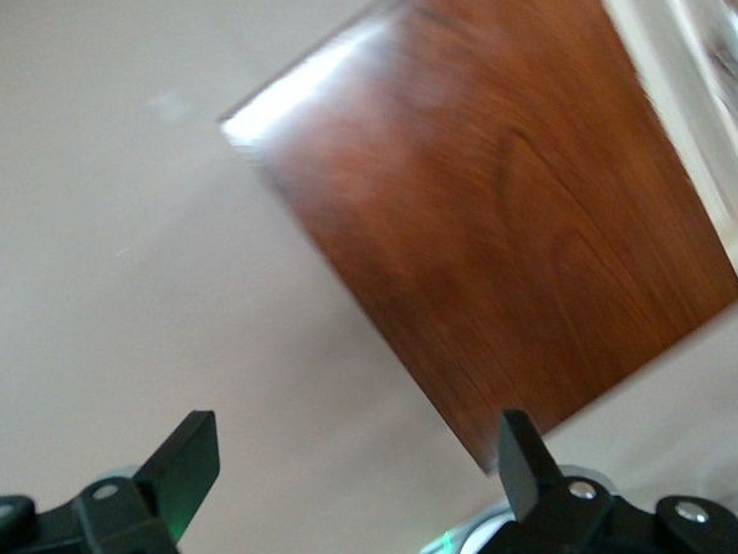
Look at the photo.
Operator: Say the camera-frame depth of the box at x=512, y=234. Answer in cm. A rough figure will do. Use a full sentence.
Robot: From where the picture was taken, the box at x=512, y=234 is about 35 centimetres away.
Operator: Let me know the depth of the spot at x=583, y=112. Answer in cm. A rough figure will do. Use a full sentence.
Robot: In camera coordinates, the spot at x=583, y=112 has a depth of 33 centimetres.
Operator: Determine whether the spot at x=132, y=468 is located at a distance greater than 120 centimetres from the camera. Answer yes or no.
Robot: no
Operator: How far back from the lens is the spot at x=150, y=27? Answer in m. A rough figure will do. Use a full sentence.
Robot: From the viewpoint of this photo, the spot at x=150, y=27 is 0.48 metres away.
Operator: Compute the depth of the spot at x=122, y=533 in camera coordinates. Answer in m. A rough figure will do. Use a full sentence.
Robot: The spot at x=122, y=533 appears at a camera distance of 0.09 metres.
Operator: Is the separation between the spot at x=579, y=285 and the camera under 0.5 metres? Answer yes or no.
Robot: yes
